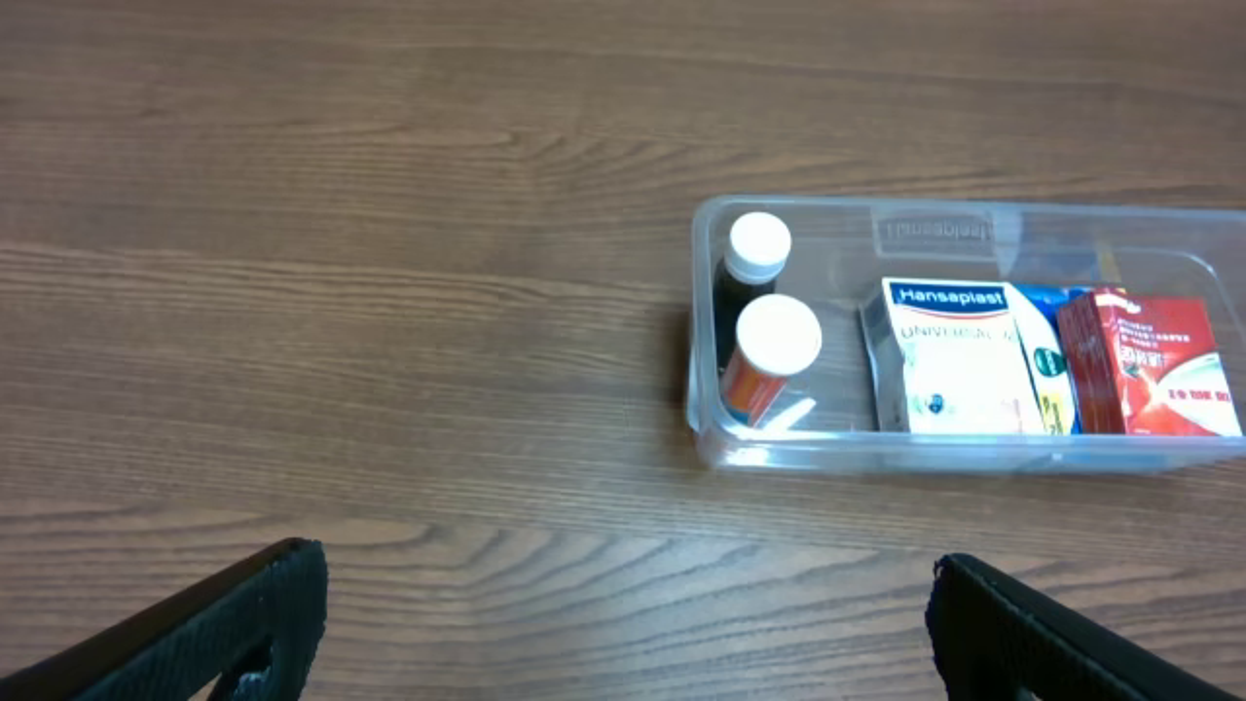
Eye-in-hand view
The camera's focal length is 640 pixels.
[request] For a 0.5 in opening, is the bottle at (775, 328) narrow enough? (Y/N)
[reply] N.
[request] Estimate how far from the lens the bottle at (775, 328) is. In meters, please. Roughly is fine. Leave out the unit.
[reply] 0.25
